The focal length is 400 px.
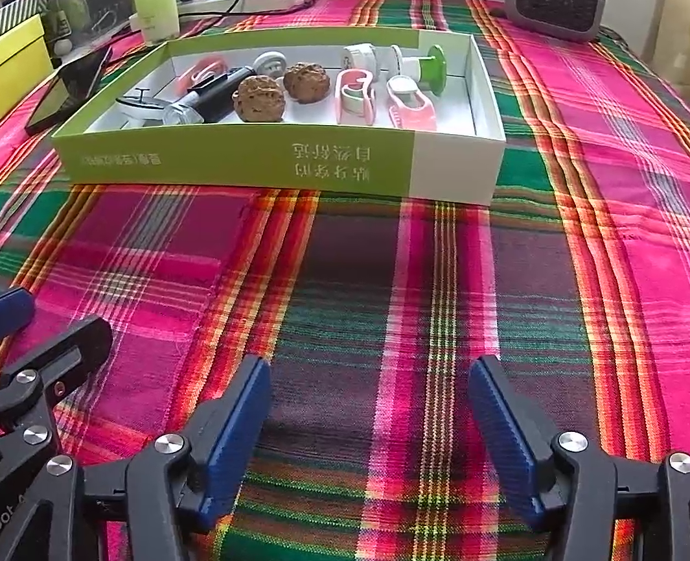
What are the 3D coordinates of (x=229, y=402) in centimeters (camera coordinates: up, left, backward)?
(-3.0, 2.8, -9.2)

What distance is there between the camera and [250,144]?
0.16m

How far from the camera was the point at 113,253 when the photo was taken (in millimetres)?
167

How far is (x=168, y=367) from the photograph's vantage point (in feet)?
0.43

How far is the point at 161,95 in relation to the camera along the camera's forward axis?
10.44 inches

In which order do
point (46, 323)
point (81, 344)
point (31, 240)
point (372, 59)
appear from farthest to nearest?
point (372, 59), point (31, 240), point (46, 323), point (81, 344)

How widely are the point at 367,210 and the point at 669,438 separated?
6.15 inches

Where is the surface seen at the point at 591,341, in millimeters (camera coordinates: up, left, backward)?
(-24, -91, -127)

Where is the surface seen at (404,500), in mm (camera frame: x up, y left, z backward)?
(-63, -16, -101)

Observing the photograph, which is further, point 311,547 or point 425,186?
point 425,186

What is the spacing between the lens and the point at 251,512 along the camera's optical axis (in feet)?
0.33

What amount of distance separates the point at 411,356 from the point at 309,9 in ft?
1.51

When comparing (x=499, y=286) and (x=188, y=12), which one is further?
(x=188, y=12)

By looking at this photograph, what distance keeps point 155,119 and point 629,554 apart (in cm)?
33.7

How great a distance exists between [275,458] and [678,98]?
46.5 cm

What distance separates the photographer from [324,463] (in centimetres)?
11.0

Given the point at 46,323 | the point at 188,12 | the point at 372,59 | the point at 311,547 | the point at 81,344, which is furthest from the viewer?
the point at 188,12

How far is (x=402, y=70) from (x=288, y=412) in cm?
19.6

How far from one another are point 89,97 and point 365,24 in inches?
11.13

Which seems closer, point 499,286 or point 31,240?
point 499,286

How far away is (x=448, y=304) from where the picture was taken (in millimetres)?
142

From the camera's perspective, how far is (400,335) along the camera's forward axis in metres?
0.14

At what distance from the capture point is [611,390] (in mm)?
114
